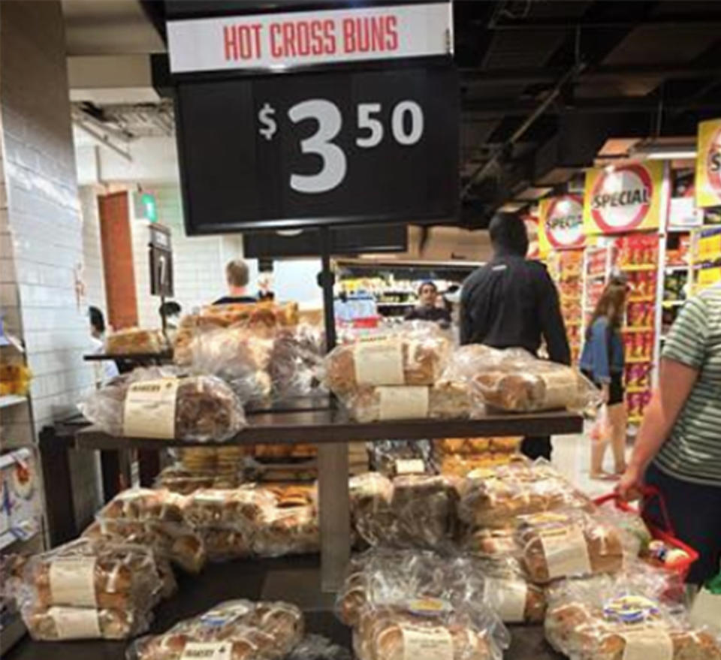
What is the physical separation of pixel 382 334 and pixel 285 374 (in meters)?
0.29

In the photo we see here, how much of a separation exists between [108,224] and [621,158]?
23.2ft

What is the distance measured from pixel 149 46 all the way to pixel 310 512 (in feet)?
6.98

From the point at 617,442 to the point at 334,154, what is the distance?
5.05 m

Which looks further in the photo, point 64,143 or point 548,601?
point 64,143

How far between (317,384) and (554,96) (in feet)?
18.4

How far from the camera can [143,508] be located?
5.21 feet

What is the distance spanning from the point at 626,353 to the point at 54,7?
6075 millimetres

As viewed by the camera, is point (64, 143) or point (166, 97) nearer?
point (64, 143)

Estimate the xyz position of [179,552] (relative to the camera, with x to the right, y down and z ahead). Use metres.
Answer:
(-0.45, 0.55, 1.47)

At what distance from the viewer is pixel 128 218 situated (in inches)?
346

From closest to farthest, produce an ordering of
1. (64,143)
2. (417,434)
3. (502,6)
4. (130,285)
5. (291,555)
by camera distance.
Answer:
(417,434) → (291,555) → (64,143) → (502,6) → (130,285)

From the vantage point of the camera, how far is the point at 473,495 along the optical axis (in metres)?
1.53

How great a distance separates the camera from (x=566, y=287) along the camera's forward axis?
8.34 m

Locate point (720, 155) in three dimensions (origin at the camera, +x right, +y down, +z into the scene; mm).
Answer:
(2854, -1381, 4664)

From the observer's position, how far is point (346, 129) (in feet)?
4.09

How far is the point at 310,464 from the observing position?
75.8 inches

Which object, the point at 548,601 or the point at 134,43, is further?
the point at 134,43

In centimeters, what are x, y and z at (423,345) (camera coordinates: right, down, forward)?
(13, 3, 117)

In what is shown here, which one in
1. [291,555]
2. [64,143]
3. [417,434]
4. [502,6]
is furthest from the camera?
[502,6]

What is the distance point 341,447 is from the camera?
1.40 metres

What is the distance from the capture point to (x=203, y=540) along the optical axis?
155 cm

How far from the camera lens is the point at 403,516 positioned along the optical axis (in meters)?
1.52
